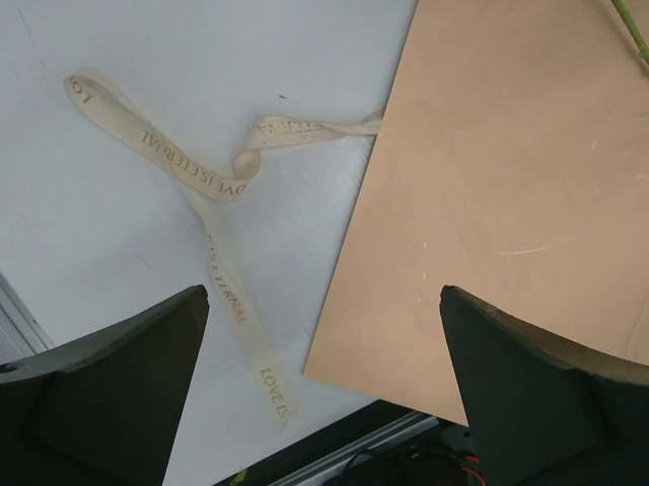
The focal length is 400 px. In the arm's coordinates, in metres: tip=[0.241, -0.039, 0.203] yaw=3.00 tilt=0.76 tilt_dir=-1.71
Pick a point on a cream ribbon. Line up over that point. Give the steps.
Cream ribbon: at (93, 91)
Spot straight below the gripper: (329, 240)
Error right in the image ≈ -0.185 m
Error up in the image ≈ 0.120 m
Image right, in the arm's axes = (cos(yaw), sin(yaw)) = (cos(3.00), sin(3.00)) = (-0.990, 0.141)
Image up, in the arm's axes = (-sin(yaw), cos(yaw)) = (-0.141, -0.990)
Move = error right · image right + error up · image up = -0.185 · (-0.990, 0.141) + 0.120 · (-0.141, -0.990) = (0.166, -0.145) m
Target = tip + move = (0.241, -0.039) + (0.166, -0.145) = (0.407, -0.184) m
Distance to move = √(0.166² + (-0.145)²) = 0.220 m
Lined up already (within 0.02 m)? 0.220 ≥ 0.02, so no
